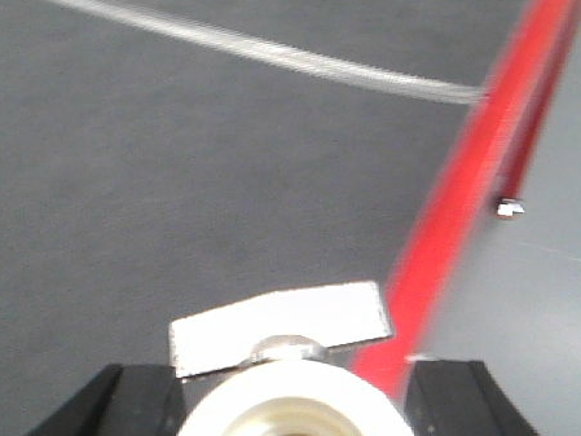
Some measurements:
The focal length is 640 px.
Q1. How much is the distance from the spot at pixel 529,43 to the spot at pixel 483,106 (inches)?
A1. I get 5.1 inches.

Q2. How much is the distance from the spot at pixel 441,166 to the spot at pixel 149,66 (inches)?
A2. I get 13.0 inches.

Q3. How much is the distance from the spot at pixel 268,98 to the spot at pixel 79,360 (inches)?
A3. I get 12.9 inches.

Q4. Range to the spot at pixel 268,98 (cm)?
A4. The camera is 65.6 centimeters from the spot at pixel 268,98.

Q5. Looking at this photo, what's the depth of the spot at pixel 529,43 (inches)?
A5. That's 28.3 inches.

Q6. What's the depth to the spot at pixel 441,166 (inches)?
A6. 23.1 inches, roughly.

